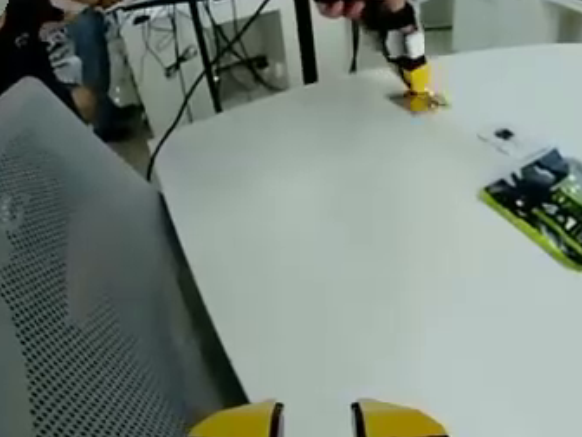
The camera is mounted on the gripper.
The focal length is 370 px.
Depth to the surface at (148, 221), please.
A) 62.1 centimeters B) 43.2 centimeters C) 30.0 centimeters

C

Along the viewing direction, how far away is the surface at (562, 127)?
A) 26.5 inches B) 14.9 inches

B

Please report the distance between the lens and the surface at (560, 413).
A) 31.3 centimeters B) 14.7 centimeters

B

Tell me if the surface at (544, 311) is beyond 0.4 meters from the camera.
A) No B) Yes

A

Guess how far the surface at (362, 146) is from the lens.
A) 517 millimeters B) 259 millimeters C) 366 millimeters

C

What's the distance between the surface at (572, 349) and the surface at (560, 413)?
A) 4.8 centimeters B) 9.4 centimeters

A

